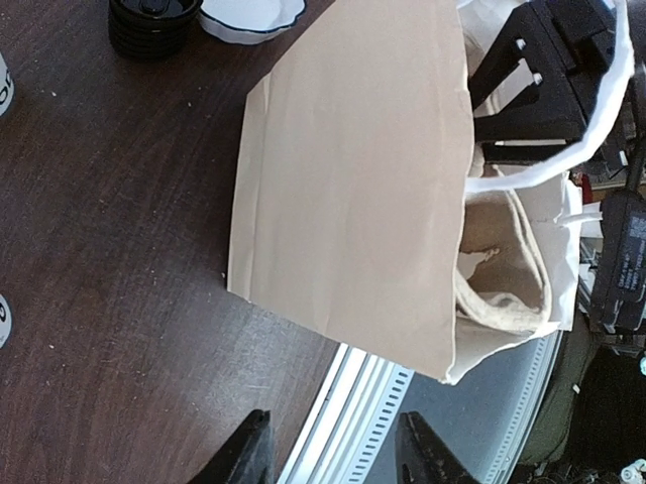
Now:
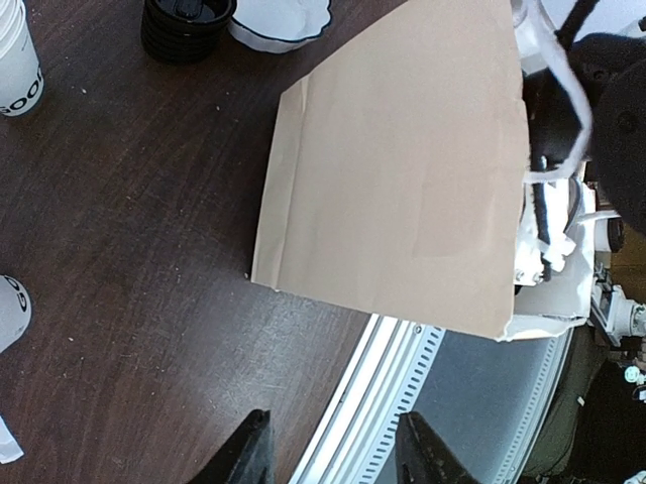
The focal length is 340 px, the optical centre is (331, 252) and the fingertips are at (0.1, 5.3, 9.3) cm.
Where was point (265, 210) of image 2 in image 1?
[237, 214]
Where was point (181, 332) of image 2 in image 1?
[159, 335]
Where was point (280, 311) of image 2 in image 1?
[259, 310]
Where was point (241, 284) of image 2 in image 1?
[218, 285]
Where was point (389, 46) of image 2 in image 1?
[337, 42]
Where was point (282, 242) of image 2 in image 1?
[252, 250]
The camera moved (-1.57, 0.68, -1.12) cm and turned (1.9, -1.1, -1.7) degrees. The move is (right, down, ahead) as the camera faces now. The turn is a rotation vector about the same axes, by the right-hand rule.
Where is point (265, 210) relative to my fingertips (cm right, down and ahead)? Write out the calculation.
In image 1: (237, 214)
Lens distortion: too large to triangulate
Estimated depth: about 31.4 cm
Right of the camera = (x - centre x) * depth / focal length = (265 - 331) * 31.4 / 340 = -6.1 cm
Down from the camera = (y - centre y) * depth / focal length = (210 - 252) * 31.4 / 340 = -3.9 cm
From the fingertips = (right, down, depth) - fingertips = (-6.1, -3.9, 31.4) - (0.1, 5.3, 9.3) = (-6.2, -9.2, 22.1) cm
If I closed now, would that point be between the fingertips? no
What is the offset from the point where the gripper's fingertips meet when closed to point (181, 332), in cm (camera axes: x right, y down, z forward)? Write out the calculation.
In image 1: (159, 335)
Lens distortion: too large to triangulate
Estimated depth: about 30.7 cm
Right of the camera: about -14.9 cm
Down from the camera: about 7.9 cm
From the fingertips = (right, down, depth) - fingertips = (-14.9, 7.9, 30.7) - (0.1, 5.3, 9.3) = (-15.0, 2.6, 21.4) cm
If I closed now, would that point be between the fingertips? no
